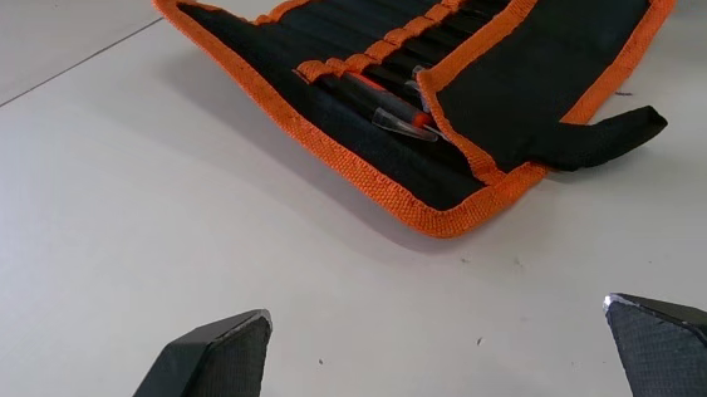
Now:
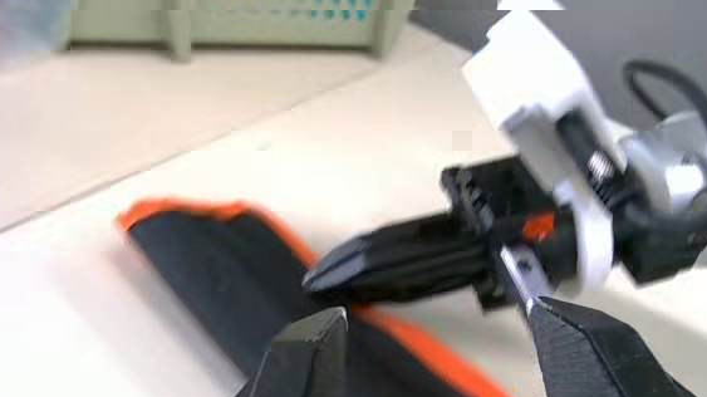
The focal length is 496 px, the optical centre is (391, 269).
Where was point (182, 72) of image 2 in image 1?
out of view
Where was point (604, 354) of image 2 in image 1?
on the gripper
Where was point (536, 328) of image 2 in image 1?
on the gripper
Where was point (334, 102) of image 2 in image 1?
out of view
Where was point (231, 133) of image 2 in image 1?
out of view
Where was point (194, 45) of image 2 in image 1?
out of view
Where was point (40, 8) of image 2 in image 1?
out of view
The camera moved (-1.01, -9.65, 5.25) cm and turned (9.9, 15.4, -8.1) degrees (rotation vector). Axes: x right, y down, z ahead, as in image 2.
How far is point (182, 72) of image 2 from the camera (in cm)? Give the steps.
In image 1: out of view, so can't triangulate
Depth ≈ 31.6 cm
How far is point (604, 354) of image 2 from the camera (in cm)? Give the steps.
In image 1: it moves with the camera, so can't triangulate
Depth ≈ 7.0 cm
